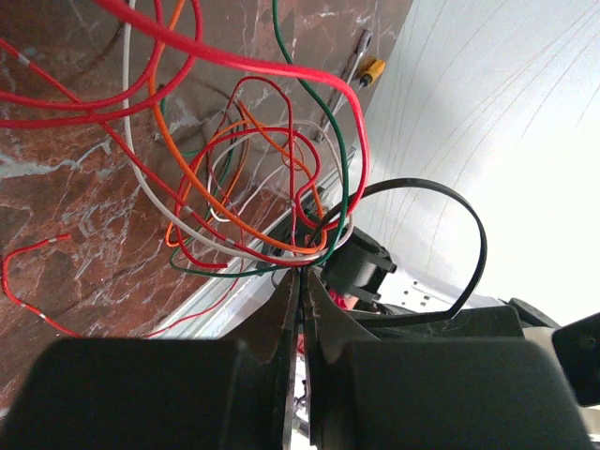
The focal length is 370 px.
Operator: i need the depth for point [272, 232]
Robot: Around 45.8cm.
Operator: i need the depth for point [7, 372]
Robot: Around 16.0cm.
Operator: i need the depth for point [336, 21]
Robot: Around 31.4cm.
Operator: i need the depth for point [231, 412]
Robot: Around 3.2cm.
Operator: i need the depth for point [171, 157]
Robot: Around 19.4cm.
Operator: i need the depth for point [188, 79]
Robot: Around 17.6cm.
